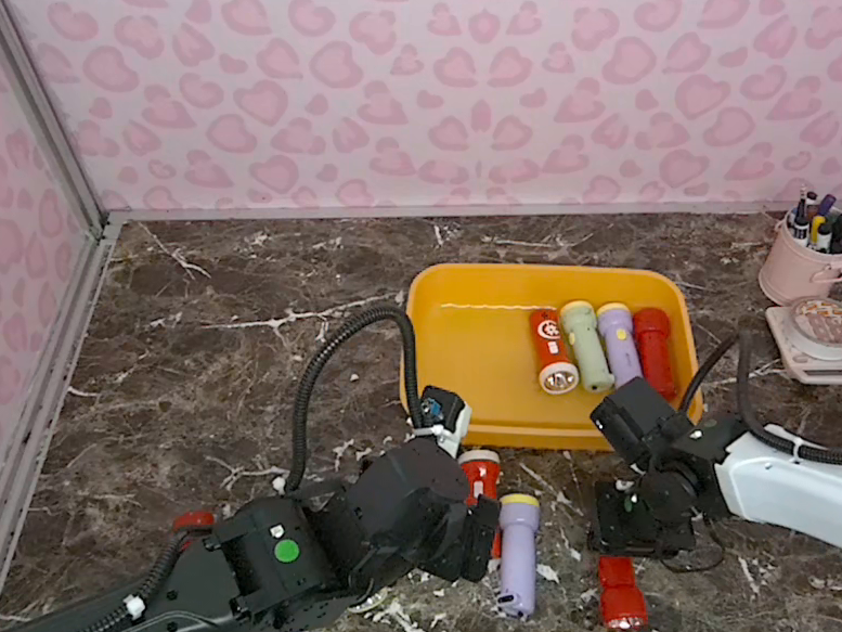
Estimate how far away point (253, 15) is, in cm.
102.0
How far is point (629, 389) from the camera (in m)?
0.74
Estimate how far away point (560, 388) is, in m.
1.01
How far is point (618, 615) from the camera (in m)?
0.83
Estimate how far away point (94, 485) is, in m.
0.96
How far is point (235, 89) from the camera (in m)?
1.10
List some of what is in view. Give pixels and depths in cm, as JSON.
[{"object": "pink pen holder cup", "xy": [795, 273], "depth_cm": 105.3}, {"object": "pens in cup", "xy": [816, 222], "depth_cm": 102.1}]
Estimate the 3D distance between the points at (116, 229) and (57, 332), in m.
0.18
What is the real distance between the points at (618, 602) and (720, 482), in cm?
27.5
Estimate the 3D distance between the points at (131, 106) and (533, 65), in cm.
55.5
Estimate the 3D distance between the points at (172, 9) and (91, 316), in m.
0.43
